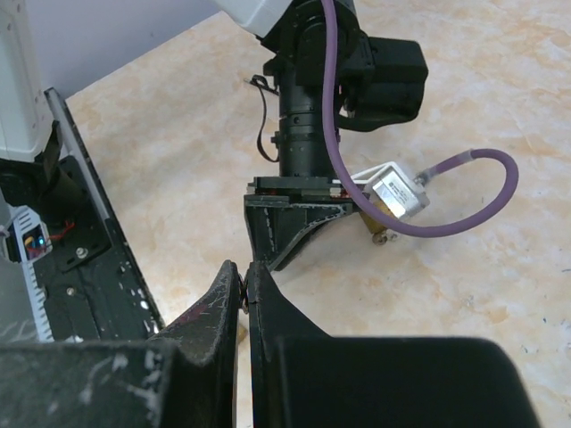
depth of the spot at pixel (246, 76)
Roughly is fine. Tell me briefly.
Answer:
Roughly 0.61 metres from the viewpoint.
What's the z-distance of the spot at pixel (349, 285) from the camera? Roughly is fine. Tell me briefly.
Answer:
I'd say 0.40 metres.
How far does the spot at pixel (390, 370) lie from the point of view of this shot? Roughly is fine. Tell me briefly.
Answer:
Looks like 0.03 metres.
